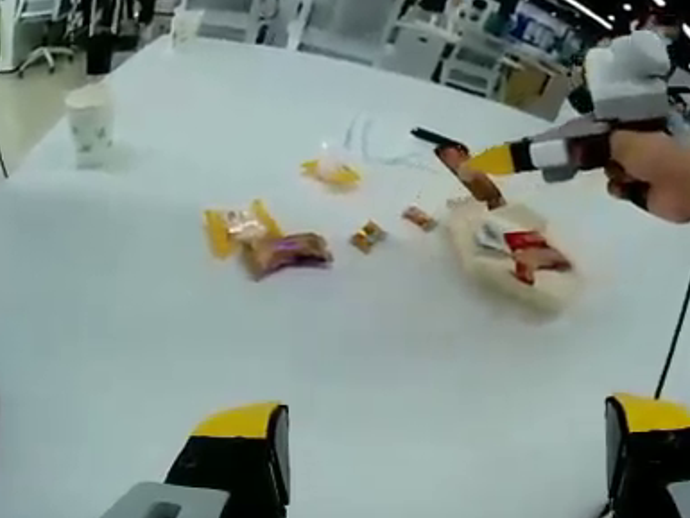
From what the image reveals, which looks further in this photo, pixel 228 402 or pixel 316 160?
pixel 316 160

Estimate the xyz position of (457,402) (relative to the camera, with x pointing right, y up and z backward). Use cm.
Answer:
(8.8, -12.1, -29.2)

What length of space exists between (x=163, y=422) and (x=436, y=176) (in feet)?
1.703

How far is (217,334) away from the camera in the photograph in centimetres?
29.4

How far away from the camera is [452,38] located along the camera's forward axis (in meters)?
2.601

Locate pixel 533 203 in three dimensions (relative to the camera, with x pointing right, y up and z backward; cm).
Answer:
(33.5, 9.8, -61.6)

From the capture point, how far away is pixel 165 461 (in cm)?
20.8

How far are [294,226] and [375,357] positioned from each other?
17.4 cm

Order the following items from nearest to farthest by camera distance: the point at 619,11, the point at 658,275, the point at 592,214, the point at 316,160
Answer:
1. the point at 316,160
2. the point at 658,275
3. the point at 592,214
4. the point at 619,11

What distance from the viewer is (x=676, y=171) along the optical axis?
204mm

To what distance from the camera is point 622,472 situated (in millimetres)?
64

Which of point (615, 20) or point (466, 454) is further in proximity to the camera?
point (615, 20)

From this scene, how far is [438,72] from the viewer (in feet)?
9.131

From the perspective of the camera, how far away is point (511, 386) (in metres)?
0.312

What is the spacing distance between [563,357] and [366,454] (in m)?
0.242

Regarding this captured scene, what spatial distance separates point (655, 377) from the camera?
0.341 m

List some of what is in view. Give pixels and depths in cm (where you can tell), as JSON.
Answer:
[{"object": "white container", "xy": [508, 260], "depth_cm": 44.2}, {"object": "paper cup", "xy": [88, 122]}, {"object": "packet", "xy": [456, 165]}]

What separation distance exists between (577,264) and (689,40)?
244.16 inches
